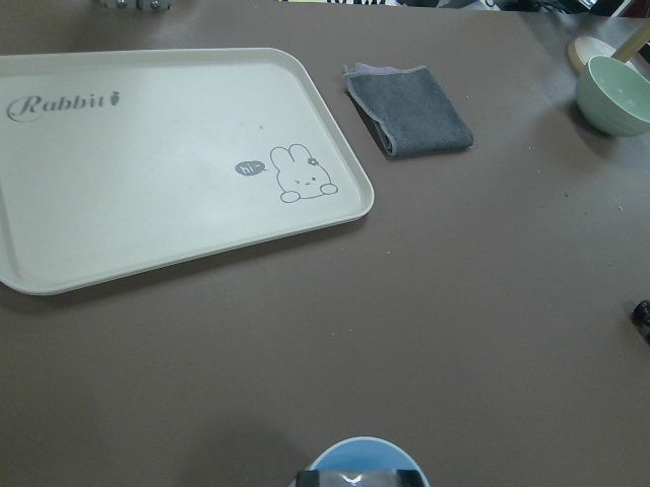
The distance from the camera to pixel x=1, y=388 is 28 cm.
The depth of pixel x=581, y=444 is 40 cm.
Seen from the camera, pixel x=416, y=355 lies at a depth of 39 cm.
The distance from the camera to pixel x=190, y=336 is 33 cm.
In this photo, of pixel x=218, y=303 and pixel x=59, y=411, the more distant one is pixel x=218, y=303.
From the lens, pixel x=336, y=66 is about 54 cm away.
